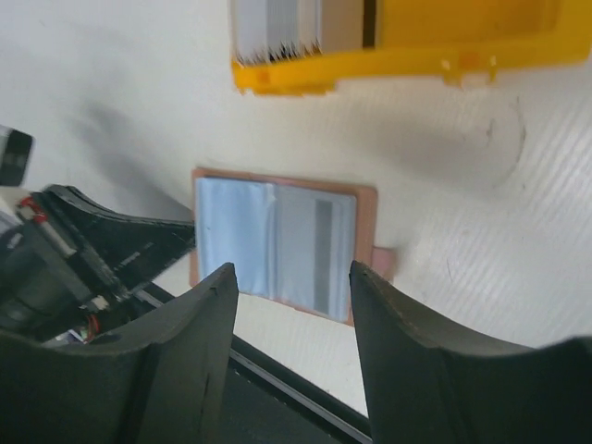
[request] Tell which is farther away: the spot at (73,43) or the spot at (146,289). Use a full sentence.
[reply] Of the spot at (73,43) and the spot at (146,289), the one sitting further away is the spot at (146,289).
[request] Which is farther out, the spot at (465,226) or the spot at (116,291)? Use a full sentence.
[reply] In terms of distance to the camera, between the spot at (465,226) and the spot at (116,291) the larger belongs to the spot at (116,291).
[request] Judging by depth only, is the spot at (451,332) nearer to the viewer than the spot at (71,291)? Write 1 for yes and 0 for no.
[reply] 1
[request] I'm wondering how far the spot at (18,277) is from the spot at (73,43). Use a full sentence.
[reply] distance from the spot at (73,43) to the spot at (18,277) is roughly 0.219 m
